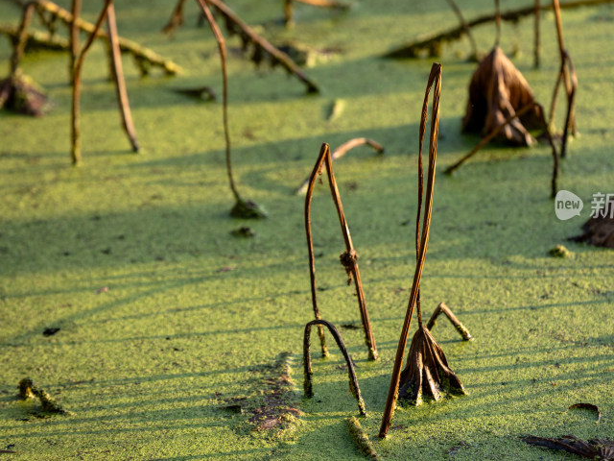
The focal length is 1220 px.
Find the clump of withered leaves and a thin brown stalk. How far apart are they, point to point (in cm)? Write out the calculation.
Clump of withered leaves: at (602, 447), depth ~ 186.0 cm
Thin brown stalk: at (424, 232), depth ~ 175.1 cm
Offset across the image ~ 43.0 cm
Depth offset = 186.0 - 175.1 = 10.9 cm
Total distance = sqrt(offset across the image**2 + depth offset**2) = sqrt(43.0**2 + 10.9**2) = 44.4 cm
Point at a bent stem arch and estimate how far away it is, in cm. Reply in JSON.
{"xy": [344, 256], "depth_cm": 188.9}
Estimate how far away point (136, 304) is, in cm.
226.9
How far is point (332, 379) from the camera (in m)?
2.040
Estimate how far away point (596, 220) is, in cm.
243.9
